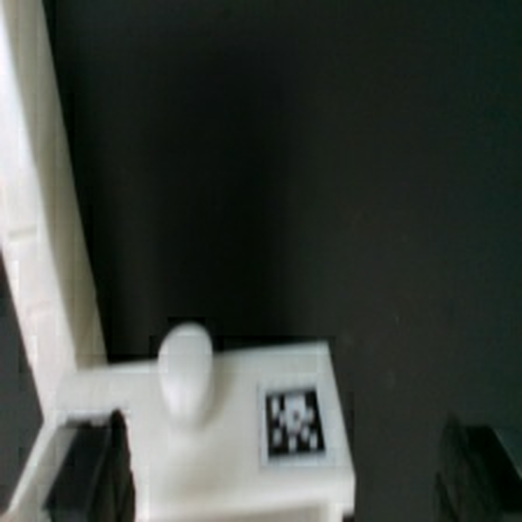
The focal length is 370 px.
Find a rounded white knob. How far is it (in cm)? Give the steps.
Pixel: (185, 355)
Edge pixels: (159, 375), (210, 375)
Span in pixels = 210 - 159 = 51 px
True span ~ 1.8 cm
Depth = focal length * true span / span in pixels = 370 * 1.8 / 51 = 13.1 cm
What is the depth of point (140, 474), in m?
0.125
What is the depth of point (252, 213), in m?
0.189
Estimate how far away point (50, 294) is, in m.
0.159
